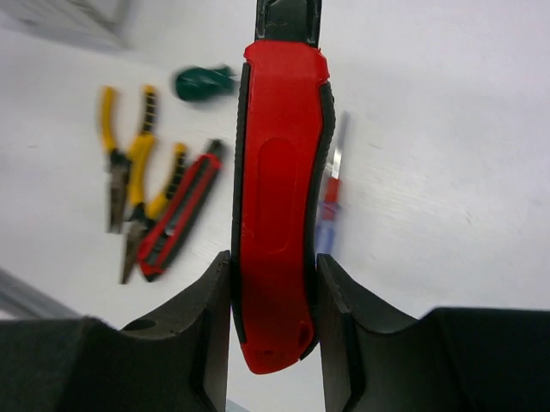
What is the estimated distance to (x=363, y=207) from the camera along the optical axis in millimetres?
299

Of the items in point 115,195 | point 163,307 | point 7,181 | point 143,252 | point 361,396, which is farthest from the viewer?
point 7,181

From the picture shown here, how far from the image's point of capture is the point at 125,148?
376 millimetres

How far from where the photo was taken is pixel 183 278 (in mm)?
344

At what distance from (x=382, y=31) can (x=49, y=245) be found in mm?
431

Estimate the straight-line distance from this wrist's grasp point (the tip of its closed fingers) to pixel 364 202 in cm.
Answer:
17.1

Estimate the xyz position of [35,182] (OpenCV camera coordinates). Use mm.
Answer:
(-299, -32, 411)

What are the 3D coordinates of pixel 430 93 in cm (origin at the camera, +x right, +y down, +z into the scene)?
(13.1, -10.0, 29.0)

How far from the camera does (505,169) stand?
0.269m

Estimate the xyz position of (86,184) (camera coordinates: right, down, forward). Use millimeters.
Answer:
(-223, -28, 388)

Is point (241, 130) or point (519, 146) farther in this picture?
point (519, 146)

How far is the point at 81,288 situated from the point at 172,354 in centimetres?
39.2

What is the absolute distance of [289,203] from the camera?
0.124 metres

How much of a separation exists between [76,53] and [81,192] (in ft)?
0.567

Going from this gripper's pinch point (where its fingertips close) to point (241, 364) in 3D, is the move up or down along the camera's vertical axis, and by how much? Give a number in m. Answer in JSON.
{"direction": "down", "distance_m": 0.126}

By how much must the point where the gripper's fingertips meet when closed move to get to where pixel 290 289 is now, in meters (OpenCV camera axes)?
(0.006, 0.008, -0.018)

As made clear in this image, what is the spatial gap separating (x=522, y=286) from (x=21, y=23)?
0.632 meters

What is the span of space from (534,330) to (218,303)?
0.247 feet

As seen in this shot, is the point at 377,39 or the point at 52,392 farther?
the point at 377,39

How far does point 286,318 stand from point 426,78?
0.255m

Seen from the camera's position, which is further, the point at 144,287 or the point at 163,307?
the point at 144,287

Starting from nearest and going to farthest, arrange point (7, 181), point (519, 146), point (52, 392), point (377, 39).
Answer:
point (52, 392)
point (519, 146)
point (377, 39)
point (7, 181)

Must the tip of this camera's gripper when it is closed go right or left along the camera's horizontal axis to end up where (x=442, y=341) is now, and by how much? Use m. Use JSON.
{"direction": "right", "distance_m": 0.019}

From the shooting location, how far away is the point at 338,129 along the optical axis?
0.310 metres

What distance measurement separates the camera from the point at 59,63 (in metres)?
0.414

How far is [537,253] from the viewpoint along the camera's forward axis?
259 mm

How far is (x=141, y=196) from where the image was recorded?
35.6 cm
